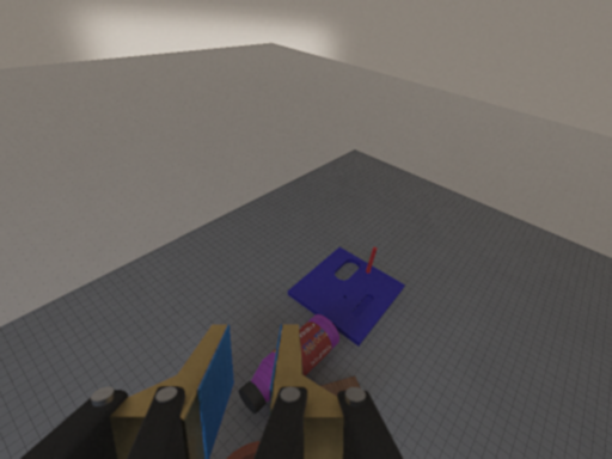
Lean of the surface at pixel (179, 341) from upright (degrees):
90
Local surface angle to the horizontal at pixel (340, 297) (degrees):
0
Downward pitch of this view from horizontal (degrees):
39
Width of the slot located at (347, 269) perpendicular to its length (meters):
0.026
